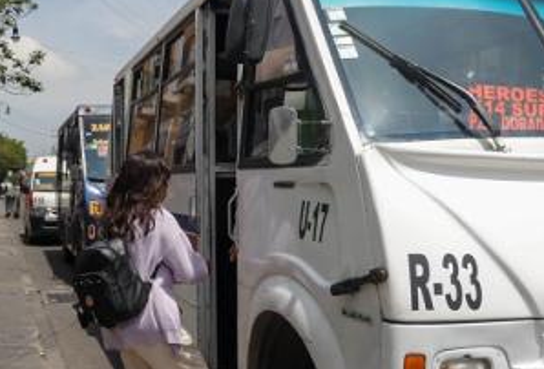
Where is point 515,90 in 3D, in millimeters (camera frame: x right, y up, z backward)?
(1065, 413, -3977)

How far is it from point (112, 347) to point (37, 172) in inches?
750

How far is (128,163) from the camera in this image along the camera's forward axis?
472 cm

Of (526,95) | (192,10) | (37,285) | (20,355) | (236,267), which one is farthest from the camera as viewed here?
(37,285)

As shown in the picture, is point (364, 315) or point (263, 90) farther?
point (263, 90)

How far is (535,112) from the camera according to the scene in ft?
12.9

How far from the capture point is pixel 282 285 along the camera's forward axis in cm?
405

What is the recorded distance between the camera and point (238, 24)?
4205mm

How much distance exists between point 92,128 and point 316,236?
1238cm

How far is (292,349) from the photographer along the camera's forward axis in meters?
4.35

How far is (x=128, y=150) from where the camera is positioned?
8.95 metres

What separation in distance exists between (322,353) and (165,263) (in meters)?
1.35

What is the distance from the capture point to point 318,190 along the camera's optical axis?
3800 mm

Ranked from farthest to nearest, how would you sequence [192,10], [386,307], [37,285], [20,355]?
[37,285] → [20,355] → [192,10] → [386,307]

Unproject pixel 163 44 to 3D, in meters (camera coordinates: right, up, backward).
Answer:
(-0.83, 1.07, -7.28)

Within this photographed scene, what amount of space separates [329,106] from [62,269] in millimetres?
13372

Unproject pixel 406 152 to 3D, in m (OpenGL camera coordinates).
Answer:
(0.50, 0.12, -3.38)

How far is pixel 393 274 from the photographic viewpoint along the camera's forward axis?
3146 mm

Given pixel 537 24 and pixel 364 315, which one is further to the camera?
pixel 537 24

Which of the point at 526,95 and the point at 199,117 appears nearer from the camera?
the point at 526,95

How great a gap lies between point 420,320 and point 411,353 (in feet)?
0.38

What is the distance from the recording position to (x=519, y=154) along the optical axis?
3471 mm

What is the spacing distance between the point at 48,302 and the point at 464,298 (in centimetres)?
963
